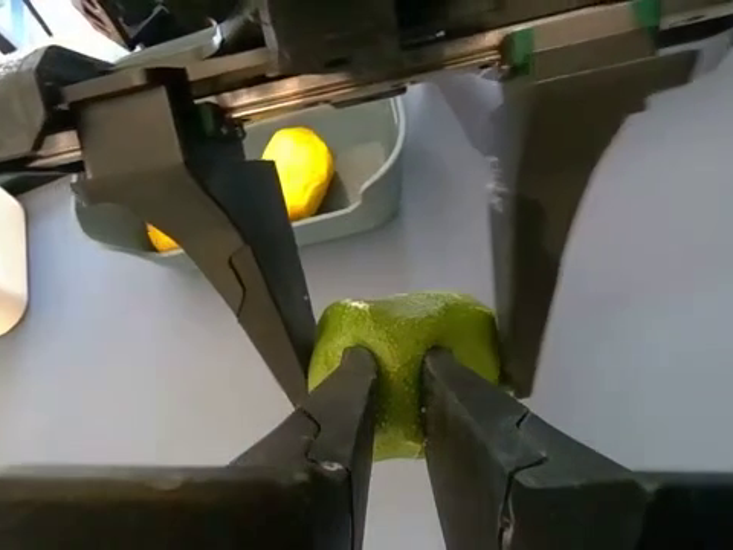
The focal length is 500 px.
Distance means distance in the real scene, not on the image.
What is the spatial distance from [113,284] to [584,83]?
1.144 ft

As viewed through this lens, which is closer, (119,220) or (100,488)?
(100,488)

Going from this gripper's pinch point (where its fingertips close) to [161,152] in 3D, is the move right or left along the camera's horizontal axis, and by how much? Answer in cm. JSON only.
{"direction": "left", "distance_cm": 4.8}

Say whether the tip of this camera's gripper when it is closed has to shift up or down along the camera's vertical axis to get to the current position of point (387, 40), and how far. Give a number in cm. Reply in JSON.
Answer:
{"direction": "up", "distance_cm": 6.7}

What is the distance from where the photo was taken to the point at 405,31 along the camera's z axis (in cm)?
10.2

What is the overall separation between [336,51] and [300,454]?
78 mm

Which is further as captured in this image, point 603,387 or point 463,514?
point 603,387

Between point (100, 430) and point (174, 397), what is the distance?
0.183 feet

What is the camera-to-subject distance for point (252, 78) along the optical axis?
106 mm

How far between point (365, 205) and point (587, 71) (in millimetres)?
195

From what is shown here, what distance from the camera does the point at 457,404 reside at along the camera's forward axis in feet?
0.25

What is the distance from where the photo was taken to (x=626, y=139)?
1.043 ft

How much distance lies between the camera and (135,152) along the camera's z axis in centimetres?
9.6

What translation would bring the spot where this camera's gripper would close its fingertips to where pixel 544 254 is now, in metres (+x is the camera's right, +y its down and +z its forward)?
(0.032, -0.025, 0.001)

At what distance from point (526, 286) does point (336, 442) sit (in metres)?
0.07

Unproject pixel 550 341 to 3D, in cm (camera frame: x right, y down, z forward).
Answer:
(10.4, 3.8, 28.2)

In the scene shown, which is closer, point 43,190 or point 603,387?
point 603,387

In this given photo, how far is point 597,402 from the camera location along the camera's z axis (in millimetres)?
266

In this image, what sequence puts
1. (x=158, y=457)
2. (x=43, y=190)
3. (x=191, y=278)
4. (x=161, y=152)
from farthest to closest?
(x=43, y=190) → (x=191, y=278) → (x=158, y=457) → (x=161, y=152)

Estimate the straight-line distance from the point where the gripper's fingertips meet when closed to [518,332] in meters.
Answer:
0.03

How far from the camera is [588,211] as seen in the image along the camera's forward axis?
305 millimetres

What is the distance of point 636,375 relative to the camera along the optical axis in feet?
0.88

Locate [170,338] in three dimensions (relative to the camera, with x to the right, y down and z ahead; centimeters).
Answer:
(-13.3, 4.3, 33.1)

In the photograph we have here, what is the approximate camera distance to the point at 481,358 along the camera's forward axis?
0.12 meters

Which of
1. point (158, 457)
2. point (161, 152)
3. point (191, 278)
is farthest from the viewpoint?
point (191, 278)

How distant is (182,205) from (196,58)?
3.1 cm

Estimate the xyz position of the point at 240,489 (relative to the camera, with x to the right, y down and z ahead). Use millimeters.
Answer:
(-9, 15, 34)
